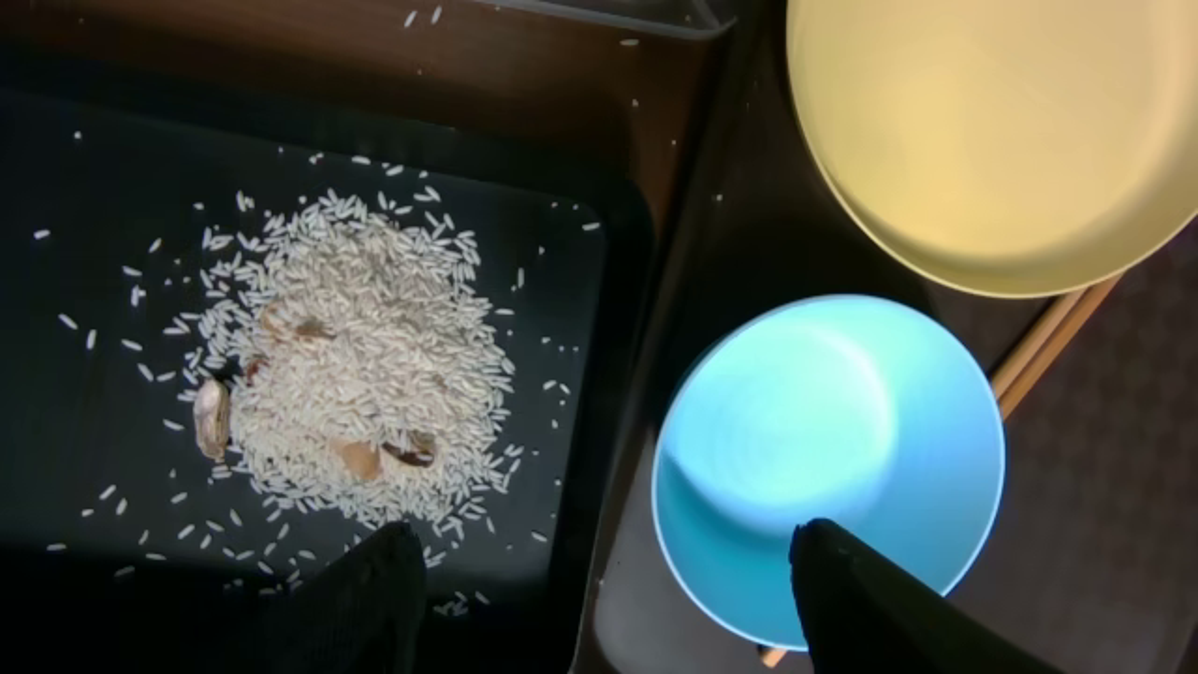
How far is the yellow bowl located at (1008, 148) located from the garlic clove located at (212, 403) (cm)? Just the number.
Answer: 31
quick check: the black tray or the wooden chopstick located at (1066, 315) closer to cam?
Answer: black tray
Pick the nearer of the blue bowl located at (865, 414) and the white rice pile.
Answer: white rice pile
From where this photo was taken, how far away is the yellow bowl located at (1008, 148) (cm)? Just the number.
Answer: 24
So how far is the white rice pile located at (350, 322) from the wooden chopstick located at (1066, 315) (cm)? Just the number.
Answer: 28
